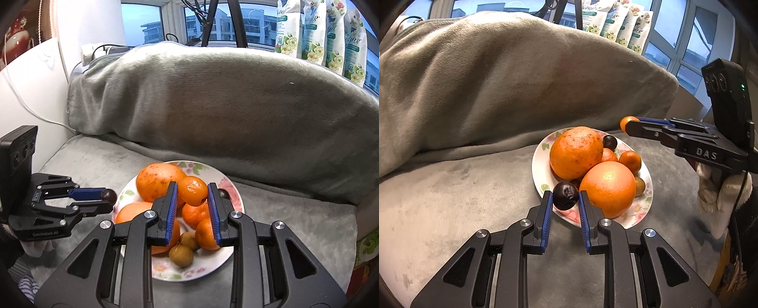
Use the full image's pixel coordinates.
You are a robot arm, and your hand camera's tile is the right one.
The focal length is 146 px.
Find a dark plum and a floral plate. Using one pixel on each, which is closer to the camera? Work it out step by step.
Dark plum: at (565, 195), depth ≈ 11.4 cm
Floral plate: at (537, 164), depth ≈ 18.1 cm
Depths: 11.4 < 18.1
Closer: dark plum
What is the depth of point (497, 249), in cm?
6.4
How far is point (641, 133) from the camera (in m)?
0.148
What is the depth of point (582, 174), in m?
0.169
